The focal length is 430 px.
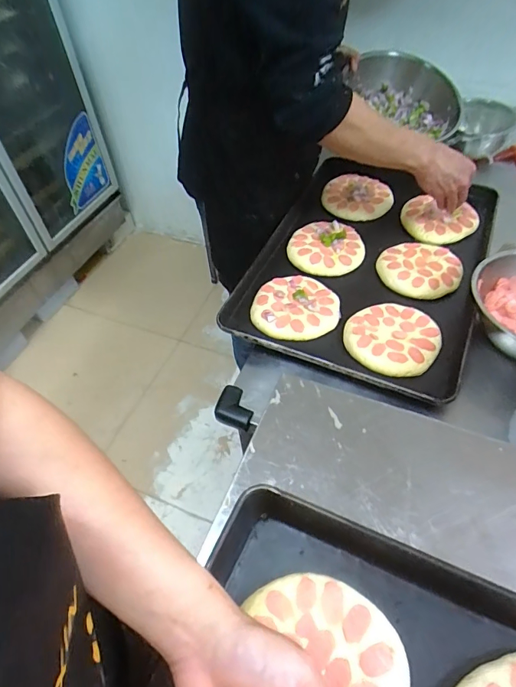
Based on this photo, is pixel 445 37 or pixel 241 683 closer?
pixel 241 683

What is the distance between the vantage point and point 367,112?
2.132ft

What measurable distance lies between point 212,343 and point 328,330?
1.082 meters

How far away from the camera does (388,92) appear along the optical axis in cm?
105.1

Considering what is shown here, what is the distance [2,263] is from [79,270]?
53.8cm

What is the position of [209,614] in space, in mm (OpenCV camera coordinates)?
(-29, 161, 254)

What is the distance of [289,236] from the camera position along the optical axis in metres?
0.895

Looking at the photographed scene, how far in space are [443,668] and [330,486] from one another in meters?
0.176

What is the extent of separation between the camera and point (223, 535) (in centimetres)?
39.5

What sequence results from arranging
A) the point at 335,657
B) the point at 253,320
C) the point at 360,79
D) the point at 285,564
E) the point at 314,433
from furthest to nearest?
the point at 360,79, the point at 253,320, the point at 314,433, the point at 285,564, the point at 335,657

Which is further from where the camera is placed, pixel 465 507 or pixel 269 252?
pixel 269 252

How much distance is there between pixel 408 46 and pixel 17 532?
1.462 metres

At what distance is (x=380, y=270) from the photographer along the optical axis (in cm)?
80.7

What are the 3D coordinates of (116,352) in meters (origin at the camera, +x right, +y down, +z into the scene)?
(-0.587, 0.037, 1.773)

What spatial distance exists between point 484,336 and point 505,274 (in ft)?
0.431

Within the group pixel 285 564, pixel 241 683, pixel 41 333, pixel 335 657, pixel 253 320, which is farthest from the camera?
pixel 41 333

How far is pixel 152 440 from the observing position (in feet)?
4.894

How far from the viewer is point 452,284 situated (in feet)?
2.600

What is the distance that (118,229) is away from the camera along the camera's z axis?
2.043 meters

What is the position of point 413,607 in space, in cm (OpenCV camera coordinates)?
(14.2, 24.1, 39.0)

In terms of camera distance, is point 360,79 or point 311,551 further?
point 360,79

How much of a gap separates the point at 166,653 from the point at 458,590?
269mm

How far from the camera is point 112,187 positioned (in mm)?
1959
